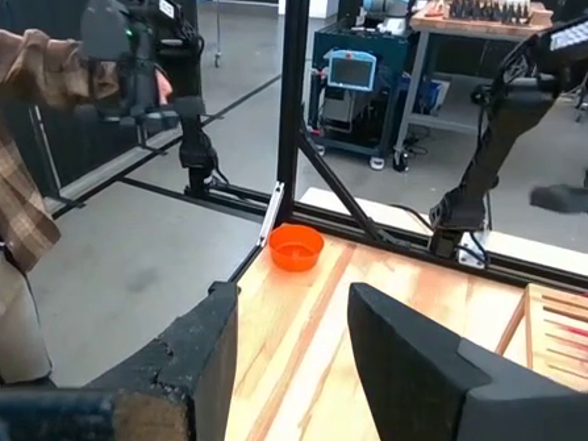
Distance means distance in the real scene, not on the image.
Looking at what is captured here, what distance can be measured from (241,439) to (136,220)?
196.2 cm

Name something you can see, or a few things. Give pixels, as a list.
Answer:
- plaid shirt (20, 223)

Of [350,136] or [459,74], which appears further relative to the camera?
[459,74]

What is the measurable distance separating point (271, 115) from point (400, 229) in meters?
2.842

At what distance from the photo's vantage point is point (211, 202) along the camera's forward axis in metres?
1.062

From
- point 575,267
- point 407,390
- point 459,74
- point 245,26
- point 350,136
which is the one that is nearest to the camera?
point 407,390

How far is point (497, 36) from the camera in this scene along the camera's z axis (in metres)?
2.388

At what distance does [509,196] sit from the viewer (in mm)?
2792

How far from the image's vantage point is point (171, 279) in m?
1.956

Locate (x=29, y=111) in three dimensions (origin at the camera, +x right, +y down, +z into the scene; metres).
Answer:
(-1.448, -0.600, 2.179)

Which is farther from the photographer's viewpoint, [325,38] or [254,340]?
[325,38]

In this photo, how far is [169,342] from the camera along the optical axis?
0.069 metres

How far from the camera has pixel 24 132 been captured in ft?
7.169

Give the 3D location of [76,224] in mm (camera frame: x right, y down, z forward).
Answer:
(-1217, 22, 2257)

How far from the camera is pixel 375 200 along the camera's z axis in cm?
264.0

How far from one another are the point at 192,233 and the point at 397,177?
1420mm

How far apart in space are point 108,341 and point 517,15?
9.063ft

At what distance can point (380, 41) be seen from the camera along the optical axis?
8.380 ft
